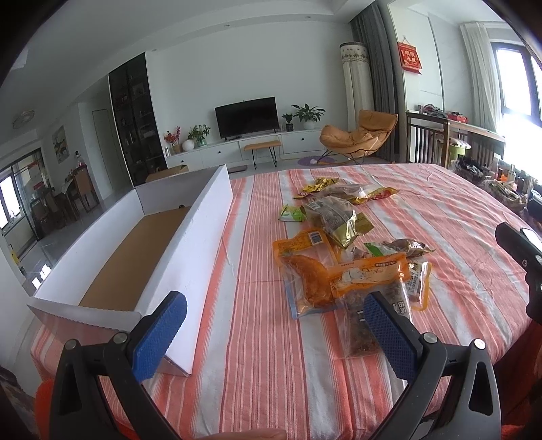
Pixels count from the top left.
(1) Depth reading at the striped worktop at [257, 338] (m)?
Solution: 0.21 m
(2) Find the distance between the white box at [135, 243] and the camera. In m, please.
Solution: 0.44 m
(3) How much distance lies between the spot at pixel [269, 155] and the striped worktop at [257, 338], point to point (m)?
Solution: 2.76 m
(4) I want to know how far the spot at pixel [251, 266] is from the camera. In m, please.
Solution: 0.32 m
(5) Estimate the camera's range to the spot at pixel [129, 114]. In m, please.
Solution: 2.31 m
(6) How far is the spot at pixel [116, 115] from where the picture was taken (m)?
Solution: 2.26 m
